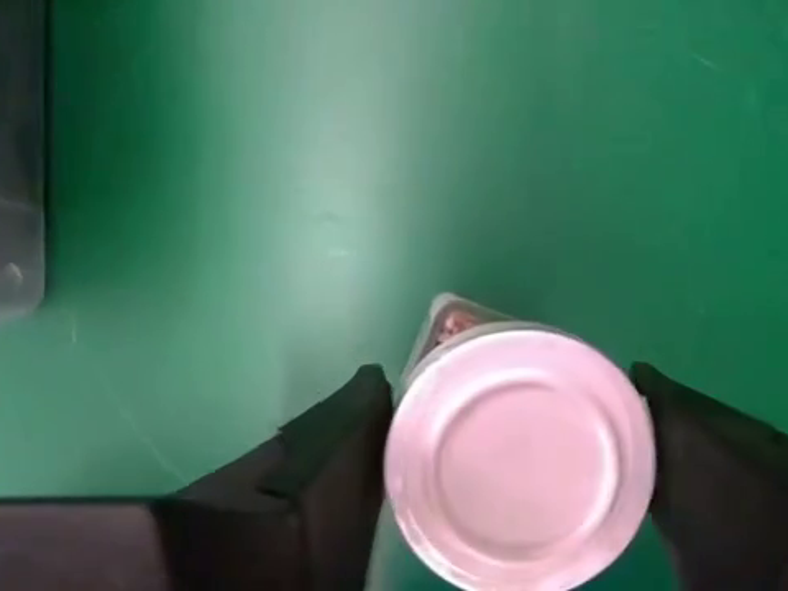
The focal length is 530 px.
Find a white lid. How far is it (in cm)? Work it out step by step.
Pixel: (522, 448)
Endpoints: (386, 458), (654, 458)
Apparent size = 654 − 386 = 268 px
Physical size ≈ 4.3 cm
Distance = focal length × physical size ÷ apparent size = 530 × 4.3 ÷ 268 = 8.5 cm
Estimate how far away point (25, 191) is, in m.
0.173
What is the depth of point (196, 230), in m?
0.186
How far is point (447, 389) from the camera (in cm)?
8.3
